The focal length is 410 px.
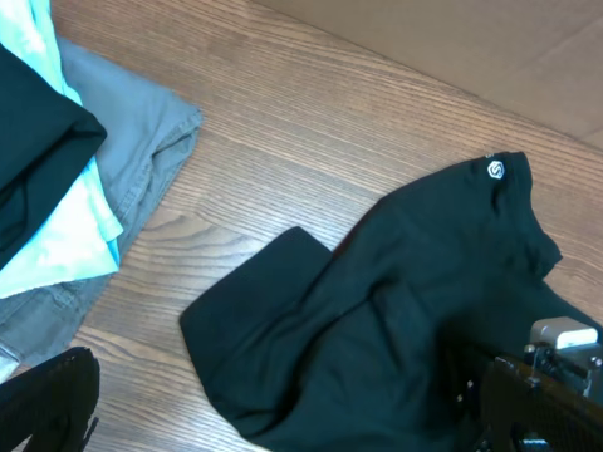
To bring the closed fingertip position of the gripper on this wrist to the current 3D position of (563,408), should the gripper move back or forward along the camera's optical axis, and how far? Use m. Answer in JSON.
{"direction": "back", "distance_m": 0.025}

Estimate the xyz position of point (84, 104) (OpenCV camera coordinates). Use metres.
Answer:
(-0.171, -0.096, 0.318)

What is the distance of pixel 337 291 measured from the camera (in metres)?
0.400

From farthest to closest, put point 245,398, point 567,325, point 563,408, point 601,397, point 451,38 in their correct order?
point 601,397
point 451,38
point 245,398
point 567,325
point 563,408

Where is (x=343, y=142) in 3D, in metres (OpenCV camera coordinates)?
(0.046, -0.091, 0.446)

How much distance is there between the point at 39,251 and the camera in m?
0.288

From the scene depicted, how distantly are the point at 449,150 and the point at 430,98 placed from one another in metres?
0.066

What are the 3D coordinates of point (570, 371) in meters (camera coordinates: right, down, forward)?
(0.195, 0.105, 0.296)

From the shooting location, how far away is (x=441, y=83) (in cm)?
49.2

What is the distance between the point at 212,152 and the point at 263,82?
9.8 cm

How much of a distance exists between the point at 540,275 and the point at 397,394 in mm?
221

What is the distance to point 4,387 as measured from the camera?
0.228 ft

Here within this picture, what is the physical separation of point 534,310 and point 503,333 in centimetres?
4.8

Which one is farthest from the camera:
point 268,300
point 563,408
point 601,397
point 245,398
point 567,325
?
point 601,397

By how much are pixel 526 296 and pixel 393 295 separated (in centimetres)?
16.5

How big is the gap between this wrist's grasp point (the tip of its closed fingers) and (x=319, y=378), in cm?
29.1

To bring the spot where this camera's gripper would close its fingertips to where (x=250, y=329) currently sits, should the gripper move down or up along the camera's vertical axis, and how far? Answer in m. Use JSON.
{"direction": "down", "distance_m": 0.061}

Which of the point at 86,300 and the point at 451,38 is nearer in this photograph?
the point at 86,300

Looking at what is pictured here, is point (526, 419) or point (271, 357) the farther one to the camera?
point (271, 357)

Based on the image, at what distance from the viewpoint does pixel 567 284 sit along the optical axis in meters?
0.478

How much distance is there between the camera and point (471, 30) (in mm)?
398

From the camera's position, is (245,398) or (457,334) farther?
(457,334)

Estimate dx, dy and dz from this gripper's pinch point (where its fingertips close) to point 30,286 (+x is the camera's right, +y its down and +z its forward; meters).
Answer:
(-0.191, 0.010, 0.191)

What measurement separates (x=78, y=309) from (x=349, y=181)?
282mm

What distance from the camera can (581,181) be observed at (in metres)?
0.513

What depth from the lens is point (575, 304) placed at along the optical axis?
47.6 cm

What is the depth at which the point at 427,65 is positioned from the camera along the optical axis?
47.1 cm
